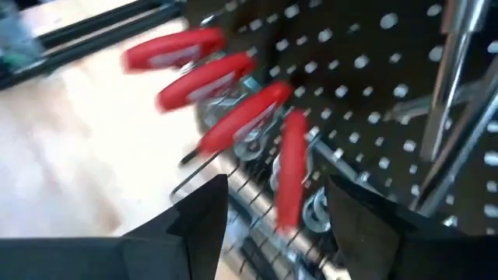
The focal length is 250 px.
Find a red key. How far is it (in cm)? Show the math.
Location: (292, 148)
Endpoints: (287, 228), (297, 110)
Span in the image = √((297 - 287)² + (228 - 110)²) = 118 px
True span ≈ 7.5 cm
Distance from the camera = focal length · true span / span in the image = 250 · 7.5 / 118 = 15.9 cm
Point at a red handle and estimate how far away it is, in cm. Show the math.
Location: (210, 80)
Endpoints: (157, 103), (254, 61)
Span in the image = √((254 - 157)² + (103 - 61)²) = 106 px
True span ≈ 7.6 cm
Distance from the camera = focal length · true span / span in the image = 250 · 7.6 / 106 = 17.9 cm
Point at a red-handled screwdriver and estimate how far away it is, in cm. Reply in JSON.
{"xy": [253, 112], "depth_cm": 16.1}
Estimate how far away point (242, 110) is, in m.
0.159
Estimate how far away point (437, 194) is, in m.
0.083
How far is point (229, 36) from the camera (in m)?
0.204
